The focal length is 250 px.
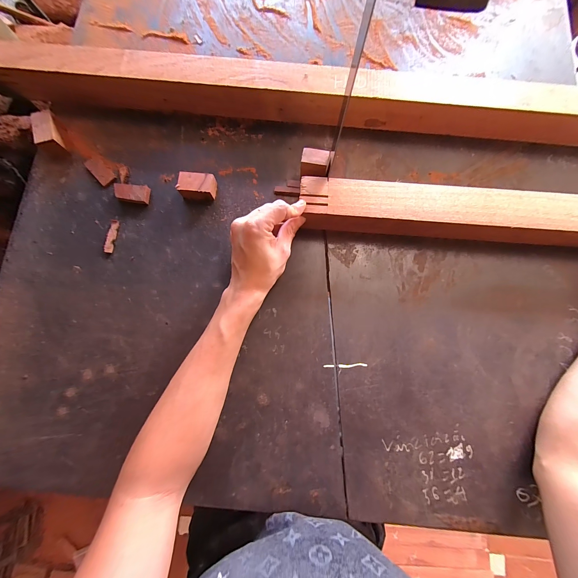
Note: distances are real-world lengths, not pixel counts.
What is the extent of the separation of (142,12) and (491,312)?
77.0 cm

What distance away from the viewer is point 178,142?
1.290ft

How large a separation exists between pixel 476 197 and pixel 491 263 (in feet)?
0.335

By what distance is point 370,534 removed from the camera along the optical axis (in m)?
0.393

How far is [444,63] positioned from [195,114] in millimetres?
431

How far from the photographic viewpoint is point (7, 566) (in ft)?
2.898

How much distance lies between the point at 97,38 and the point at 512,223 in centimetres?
72.0

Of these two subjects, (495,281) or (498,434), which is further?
(495,281)

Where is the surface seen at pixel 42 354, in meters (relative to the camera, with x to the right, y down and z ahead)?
(-0.330, 0.088, 0.330)

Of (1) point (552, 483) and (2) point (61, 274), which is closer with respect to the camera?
(1) point (552, 483)

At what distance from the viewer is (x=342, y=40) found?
429 mm

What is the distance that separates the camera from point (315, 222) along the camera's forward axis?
0.331m

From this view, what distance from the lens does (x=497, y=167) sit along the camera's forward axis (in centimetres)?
38.8

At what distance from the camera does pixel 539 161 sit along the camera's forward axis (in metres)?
0.389

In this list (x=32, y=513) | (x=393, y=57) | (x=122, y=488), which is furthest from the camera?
(x=32, y=513)

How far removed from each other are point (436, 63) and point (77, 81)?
0.575 metres

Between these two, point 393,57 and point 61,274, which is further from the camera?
point 393,57

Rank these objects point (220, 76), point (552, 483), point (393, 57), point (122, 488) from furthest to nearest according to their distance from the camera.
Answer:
point (393, 57)
point (220, 76)
point (552, 483)
point (122, 488)

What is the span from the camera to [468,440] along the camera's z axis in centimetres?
31.6

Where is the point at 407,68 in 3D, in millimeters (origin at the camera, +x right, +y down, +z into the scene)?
(201, -375, 420)

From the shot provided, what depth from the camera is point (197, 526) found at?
400 millimetres

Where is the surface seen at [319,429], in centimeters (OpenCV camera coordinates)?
(3.9, 18.3, 32.0)

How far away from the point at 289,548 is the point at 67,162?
0.582 m
